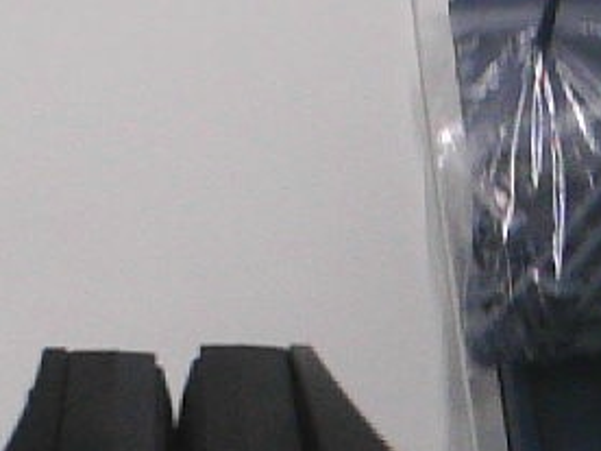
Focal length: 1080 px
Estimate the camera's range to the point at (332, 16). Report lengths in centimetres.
85.7 cm
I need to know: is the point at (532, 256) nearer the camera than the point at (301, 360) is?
no
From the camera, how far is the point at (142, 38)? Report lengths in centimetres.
84.2 cm
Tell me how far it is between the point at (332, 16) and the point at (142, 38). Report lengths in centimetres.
15.2 cm
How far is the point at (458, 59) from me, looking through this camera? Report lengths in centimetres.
84.3 cm
